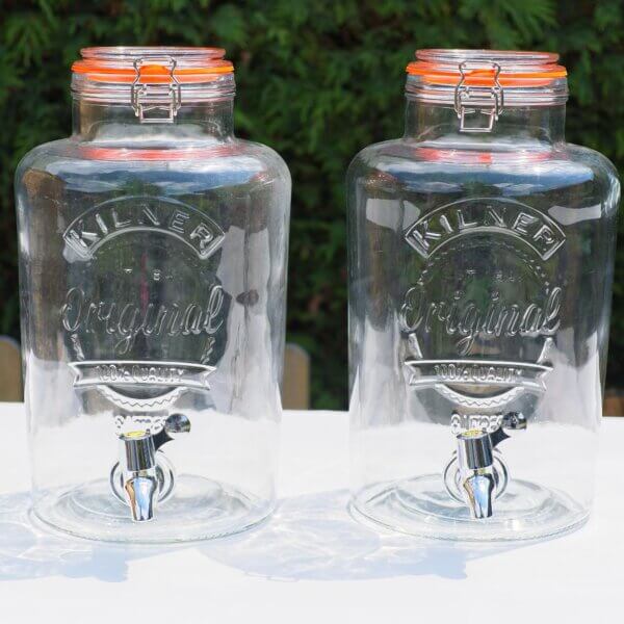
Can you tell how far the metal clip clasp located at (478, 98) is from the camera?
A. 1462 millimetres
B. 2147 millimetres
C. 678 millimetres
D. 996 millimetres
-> A. 1462 millimetres
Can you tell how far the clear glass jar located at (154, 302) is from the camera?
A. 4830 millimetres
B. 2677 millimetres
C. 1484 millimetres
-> C. 1484 millimetres
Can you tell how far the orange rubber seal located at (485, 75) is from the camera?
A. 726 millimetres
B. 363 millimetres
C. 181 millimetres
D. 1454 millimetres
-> D. 1454 millimetres
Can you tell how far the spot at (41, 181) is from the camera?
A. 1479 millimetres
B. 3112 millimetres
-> A. 1479 millimetres
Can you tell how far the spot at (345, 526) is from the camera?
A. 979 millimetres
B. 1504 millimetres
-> B. 1504 millimetres
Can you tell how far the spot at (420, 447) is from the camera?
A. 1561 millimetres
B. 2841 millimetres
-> A. 1561 millimetres
